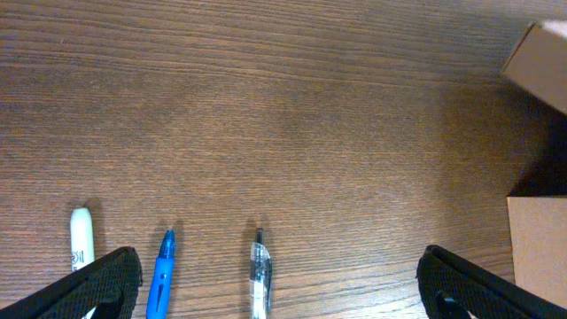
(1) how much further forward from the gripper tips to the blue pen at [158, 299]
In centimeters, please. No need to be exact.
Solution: about 5 cm
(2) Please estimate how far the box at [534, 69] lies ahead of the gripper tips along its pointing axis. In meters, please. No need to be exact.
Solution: about 0.15 m
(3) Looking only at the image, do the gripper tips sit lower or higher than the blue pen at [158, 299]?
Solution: higher
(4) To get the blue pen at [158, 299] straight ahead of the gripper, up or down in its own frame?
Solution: down
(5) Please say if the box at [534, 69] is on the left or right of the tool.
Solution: right
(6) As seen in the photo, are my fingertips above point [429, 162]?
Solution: no
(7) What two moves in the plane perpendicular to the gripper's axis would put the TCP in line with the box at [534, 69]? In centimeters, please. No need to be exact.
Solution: 18 cm to the right / 4 cm up
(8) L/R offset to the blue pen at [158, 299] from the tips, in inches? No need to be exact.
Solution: 3 in to the left
